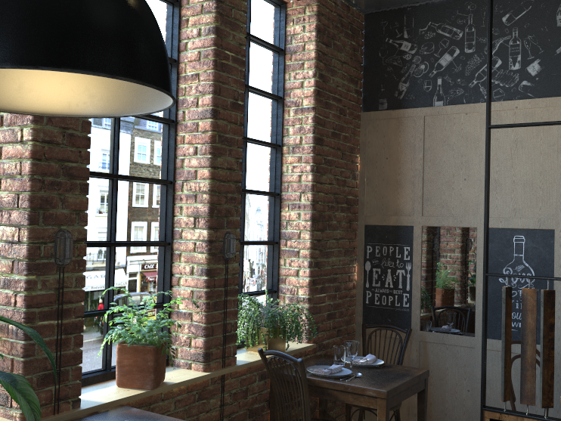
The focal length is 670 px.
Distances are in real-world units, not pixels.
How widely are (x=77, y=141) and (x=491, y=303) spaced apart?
3.26 meters

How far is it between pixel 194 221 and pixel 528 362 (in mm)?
1738

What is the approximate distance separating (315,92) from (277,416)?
215 centimetres

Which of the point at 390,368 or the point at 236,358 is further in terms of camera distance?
the point at 390,368

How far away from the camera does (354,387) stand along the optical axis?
3859 millimetres

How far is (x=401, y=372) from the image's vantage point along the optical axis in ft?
14.1

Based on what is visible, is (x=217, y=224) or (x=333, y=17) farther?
(x=333, y=17)

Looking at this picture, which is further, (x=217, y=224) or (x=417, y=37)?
(x=417, y=37)

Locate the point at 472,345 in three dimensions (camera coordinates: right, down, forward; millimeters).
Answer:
(1331, 944, 4867)

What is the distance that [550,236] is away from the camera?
466 cm

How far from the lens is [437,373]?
499 cm

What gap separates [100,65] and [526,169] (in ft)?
13.5

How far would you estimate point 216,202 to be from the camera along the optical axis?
142 inches

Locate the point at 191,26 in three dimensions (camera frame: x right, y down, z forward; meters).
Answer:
(-0.50, -1.03, 3.66)

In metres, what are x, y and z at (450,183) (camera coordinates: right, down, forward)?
(1.21, -0.20, 4.99)

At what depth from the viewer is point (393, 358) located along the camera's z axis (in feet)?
16.9

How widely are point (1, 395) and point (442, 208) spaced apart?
3.44 metres

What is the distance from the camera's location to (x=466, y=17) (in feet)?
16.4

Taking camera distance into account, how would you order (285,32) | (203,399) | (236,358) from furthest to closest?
1. (285,32)
2. (236,358)
3. (203,399)

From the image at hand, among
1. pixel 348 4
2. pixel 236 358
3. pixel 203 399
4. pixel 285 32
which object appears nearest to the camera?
pixel 203 399

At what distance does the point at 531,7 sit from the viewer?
4.79m

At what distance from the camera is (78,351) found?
2726mm

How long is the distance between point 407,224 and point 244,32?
206cm
